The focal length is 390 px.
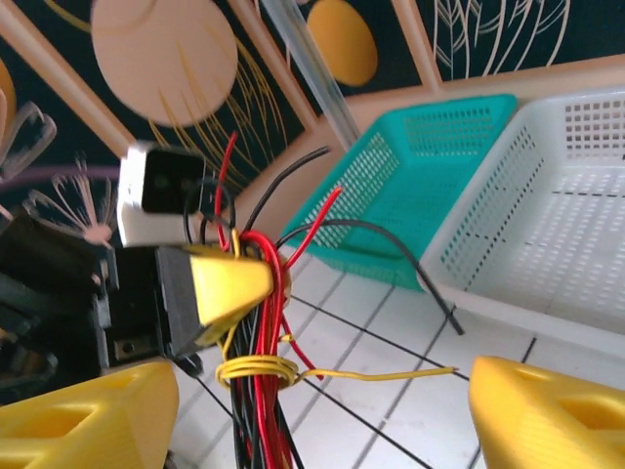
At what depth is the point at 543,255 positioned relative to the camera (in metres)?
0.472

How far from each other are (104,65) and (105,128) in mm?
98

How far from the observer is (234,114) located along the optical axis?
773 mm

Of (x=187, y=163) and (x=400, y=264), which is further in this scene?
(x=400, y=264)

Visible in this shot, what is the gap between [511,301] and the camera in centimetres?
45.2

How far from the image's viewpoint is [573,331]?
0.984 ft

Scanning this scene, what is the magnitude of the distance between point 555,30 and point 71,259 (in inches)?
24.93

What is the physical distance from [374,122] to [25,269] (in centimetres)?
62.8

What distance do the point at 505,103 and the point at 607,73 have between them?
127 millimetres

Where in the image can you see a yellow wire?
[256, 369]

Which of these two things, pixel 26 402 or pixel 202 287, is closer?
pixel 26 402

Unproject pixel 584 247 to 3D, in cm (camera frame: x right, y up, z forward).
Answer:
(32.2, -1.1, 45.2)

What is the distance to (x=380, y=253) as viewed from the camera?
621 mm

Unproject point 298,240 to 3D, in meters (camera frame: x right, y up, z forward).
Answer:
(-0.021, -0.003, 0.590)

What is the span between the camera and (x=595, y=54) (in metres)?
0.513

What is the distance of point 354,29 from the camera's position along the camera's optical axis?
729mm

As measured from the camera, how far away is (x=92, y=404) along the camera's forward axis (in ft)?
0.232

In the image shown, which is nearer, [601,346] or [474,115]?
[601,346]
